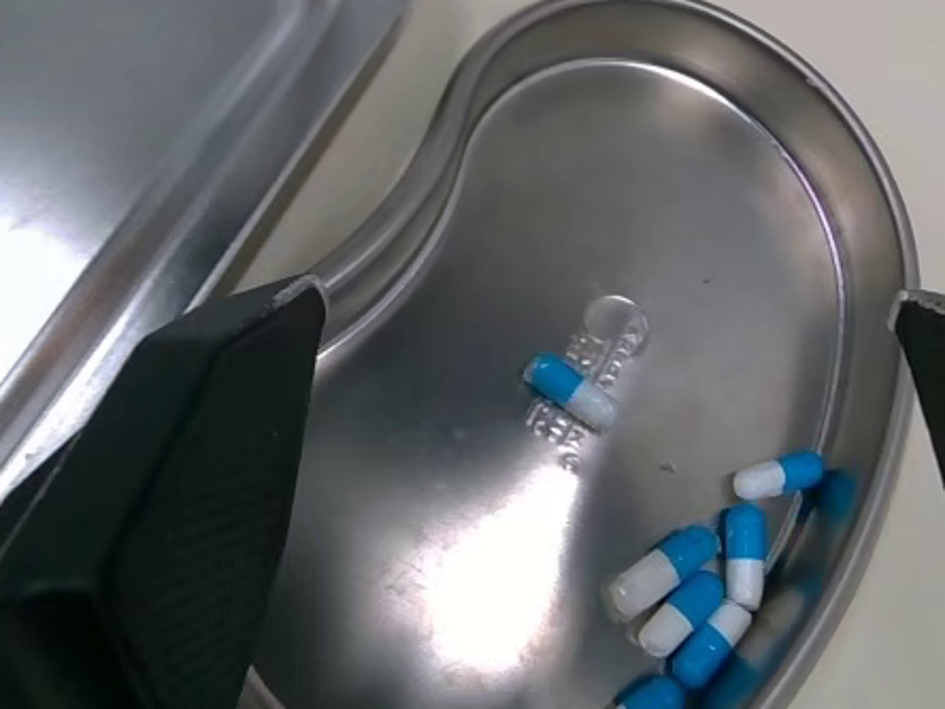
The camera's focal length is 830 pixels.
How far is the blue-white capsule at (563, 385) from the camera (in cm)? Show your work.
Actual span ≈ 2.1 cm
Opposite edges: (532, 362), (612, 422)
Span in the image = √((612 − 532)² + (422 − 362)²) = 100 px
Distance = focal length × actual span ÷ span in the image = 830 × 2.1 ÷ 100 = 17.4 cm
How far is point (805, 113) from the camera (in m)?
0.20
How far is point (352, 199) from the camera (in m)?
0.19
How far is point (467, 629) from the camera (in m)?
0.15
